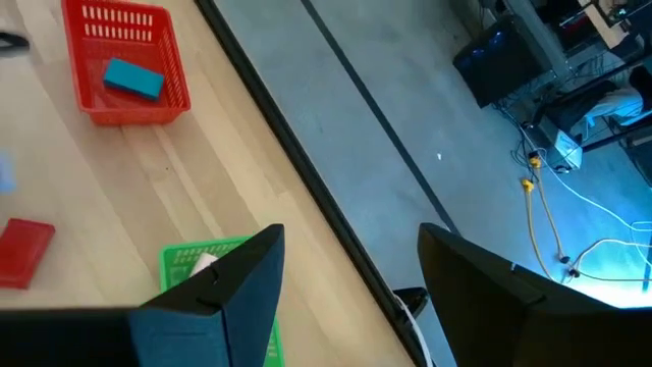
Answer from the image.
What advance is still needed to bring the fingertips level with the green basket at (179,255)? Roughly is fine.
21 cm from the fingertips.
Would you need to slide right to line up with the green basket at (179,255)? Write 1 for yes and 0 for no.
0
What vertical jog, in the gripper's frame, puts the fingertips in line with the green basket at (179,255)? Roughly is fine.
Move 14 cm down.
